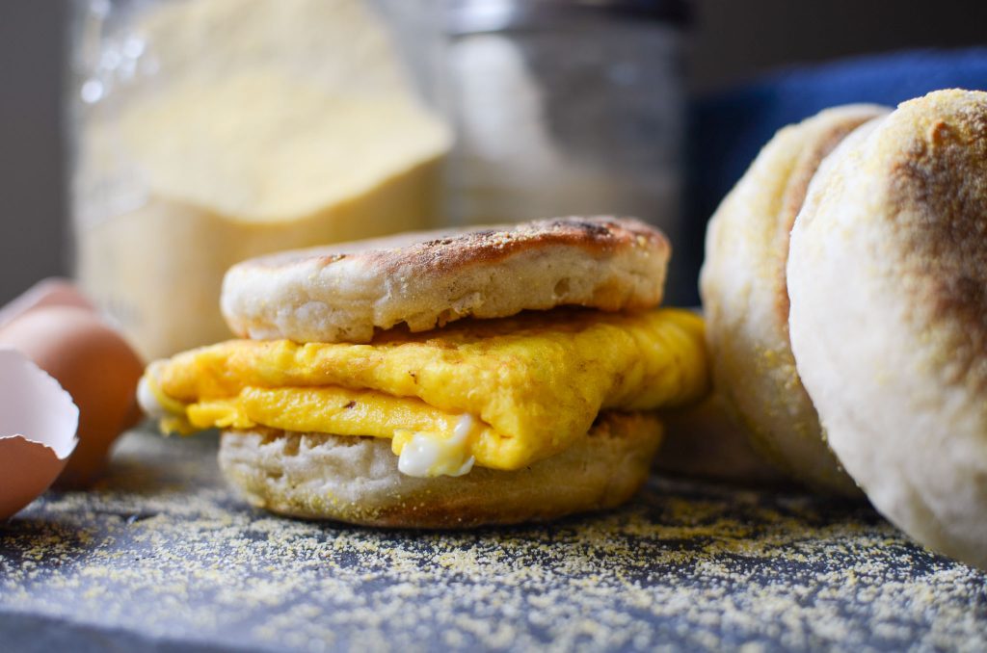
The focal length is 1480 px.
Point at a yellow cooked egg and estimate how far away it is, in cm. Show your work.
Pixel: (446, 383)
Opposite edges: (146, 396), (706, 368)
Apparent size = √((706 - 146)² + (396 - 368)²) = 561 px
Physical size ≈ 11.2 cm
Distance = focal length × physical size / apparent size = 1480 × 11.2 / 561 = 29.5 cm
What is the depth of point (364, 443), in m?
0.29
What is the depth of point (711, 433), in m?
0.36
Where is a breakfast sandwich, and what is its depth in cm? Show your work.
Pixel: (443, 375)
Opposite edges: (143, 403), (704, 348)
Apparent size = √((704 - 143)² + (403 - 348)²) = 564 px
Physical size ≈ 11.3 cm
Distance = focal length × physical size / apparent size = 1480 × 11.3 / 564 = 29.7 cm
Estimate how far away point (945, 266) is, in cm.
26.3
